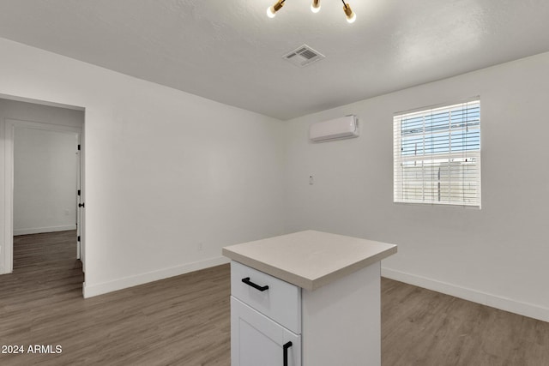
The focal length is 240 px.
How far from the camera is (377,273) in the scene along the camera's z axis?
128 centimetres

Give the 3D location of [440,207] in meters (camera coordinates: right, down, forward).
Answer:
(1.98, 0.29, 2.92)

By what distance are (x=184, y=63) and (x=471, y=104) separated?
3.20 m

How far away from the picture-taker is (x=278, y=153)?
4777mm

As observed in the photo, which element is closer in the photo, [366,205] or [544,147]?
[544,147]

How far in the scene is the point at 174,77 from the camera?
2.98 meters

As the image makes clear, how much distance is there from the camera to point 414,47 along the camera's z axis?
2.26 m

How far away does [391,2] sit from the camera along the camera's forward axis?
5.62 ft

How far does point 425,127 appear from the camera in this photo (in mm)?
3078

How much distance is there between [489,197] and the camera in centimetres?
259

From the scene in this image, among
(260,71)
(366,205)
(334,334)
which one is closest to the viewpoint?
(334,334)

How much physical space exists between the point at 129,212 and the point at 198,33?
2.15m

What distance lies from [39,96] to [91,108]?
42 centimetres

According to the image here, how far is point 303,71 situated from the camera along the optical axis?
277 cm

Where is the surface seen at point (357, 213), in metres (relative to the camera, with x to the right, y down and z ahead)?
(1.24, 0.46, 3.66)

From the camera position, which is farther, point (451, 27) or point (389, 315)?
point (389, 315)

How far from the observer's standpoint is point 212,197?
3.76 m

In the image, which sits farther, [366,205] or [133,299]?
[366,205]

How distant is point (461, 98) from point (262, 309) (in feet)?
10.3

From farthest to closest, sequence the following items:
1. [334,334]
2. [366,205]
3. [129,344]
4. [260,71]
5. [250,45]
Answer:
[366,205] > [260,71] > [250,45] > [129,344] > [334,334]

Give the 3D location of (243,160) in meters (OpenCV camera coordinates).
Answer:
(-0.53, -0.38, 4.17)

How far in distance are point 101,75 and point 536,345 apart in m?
4.78

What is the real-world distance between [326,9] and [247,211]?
3.13 m
